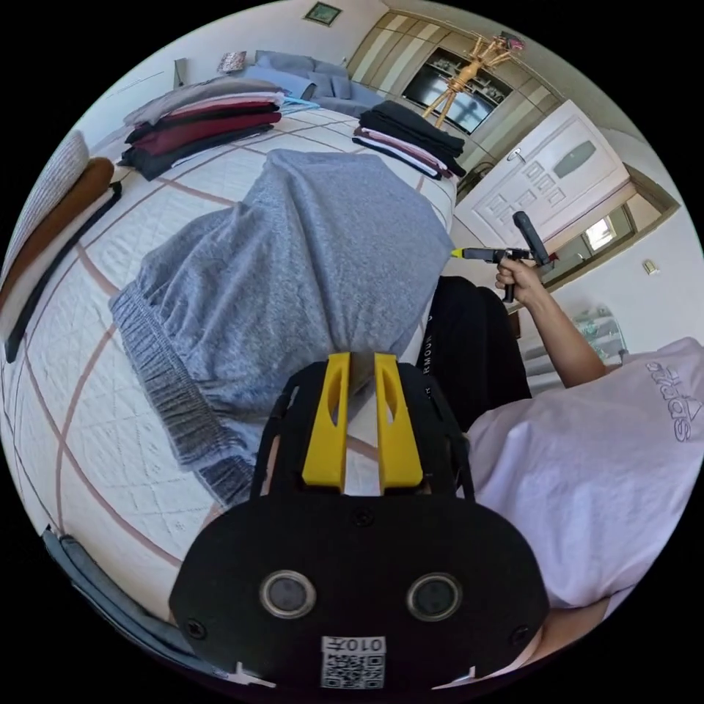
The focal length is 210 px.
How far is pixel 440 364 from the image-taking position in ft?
1.32

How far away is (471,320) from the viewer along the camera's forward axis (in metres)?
0.43

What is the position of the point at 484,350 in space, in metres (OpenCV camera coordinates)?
(0.296, -0.021, 0.412)

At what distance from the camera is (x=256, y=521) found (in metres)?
0.04

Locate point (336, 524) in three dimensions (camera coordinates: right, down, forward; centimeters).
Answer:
(-0.5, 4.5, 4.5)

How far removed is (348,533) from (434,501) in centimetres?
2.6

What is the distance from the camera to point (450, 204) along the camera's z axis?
0.57 m

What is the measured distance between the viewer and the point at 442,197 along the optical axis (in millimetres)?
553

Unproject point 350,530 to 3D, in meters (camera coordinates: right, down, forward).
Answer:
(-0.001, 0.046, 0.044)

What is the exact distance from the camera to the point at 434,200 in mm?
508

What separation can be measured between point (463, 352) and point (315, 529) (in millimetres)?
441

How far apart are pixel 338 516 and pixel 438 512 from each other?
0.03m

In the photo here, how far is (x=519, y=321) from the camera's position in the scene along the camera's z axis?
5.414ft

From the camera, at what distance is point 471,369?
1.292 ft

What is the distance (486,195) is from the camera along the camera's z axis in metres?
1.75
